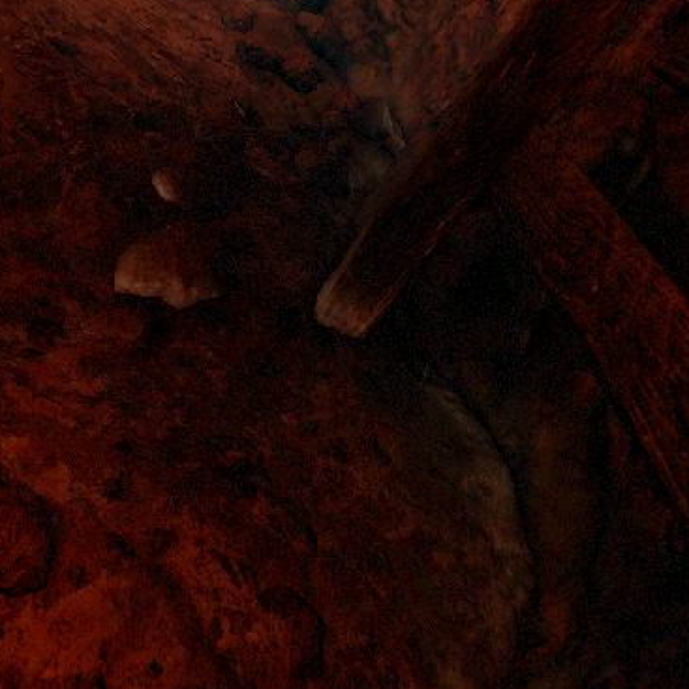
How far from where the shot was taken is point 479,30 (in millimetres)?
3832

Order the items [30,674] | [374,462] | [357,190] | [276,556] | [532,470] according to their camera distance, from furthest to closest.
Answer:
[357,190] → [532,470] → [374,462] → [276,556] → [30,674]

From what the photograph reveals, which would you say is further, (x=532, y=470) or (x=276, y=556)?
(x=532, y=470)

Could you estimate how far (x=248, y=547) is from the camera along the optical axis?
1.47 meters

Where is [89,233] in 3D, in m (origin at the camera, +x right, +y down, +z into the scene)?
(-0.89, -0.38, 2.12)

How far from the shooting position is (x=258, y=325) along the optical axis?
85.4 inches

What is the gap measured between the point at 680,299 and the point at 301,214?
81.4 inches

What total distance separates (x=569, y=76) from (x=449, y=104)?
6.90 ft

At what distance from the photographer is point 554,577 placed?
6.30ft

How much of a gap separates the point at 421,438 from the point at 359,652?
904 millimetres

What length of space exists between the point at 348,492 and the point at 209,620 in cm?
67

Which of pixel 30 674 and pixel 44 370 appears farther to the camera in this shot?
pixel 44 370

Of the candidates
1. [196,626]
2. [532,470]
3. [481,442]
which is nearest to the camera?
[196,626]

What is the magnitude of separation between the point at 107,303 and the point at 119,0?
7.98 feet

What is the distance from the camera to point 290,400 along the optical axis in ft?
6.70

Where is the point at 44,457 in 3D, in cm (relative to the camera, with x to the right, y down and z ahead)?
(-68, 26, 135)

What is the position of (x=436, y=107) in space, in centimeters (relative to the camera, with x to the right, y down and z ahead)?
(60, -152, 399)

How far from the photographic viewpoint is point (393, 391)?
7.68ft

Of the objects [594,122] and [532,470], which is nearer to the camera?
[532,470]

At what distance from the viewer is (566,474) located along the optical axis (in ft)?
6.71

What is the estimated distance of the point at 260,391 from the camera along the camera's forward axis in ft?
6.54

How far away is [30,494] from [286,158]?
2676 mm

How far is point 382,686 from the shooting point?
141cm
